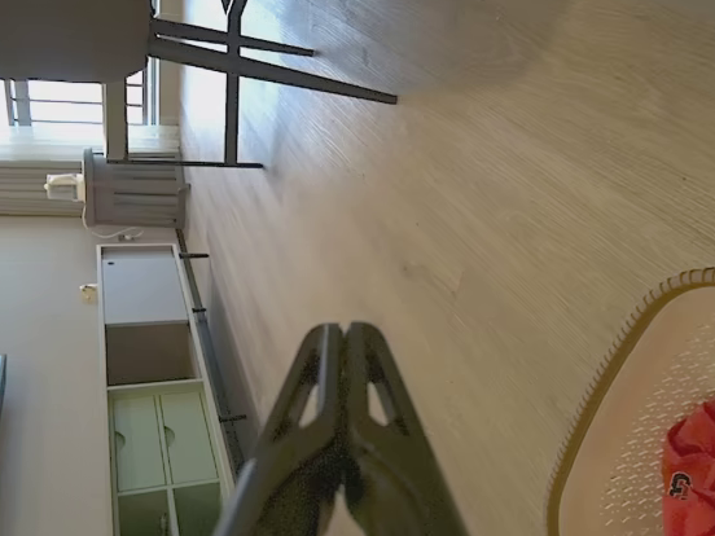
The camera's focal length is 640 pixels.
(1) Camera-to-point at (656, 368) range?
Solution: 1.4 feet
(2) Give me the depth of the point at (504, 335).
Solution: 2.7 feet
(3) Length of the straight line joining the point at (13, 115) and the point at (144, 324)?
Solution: 6.6 feet
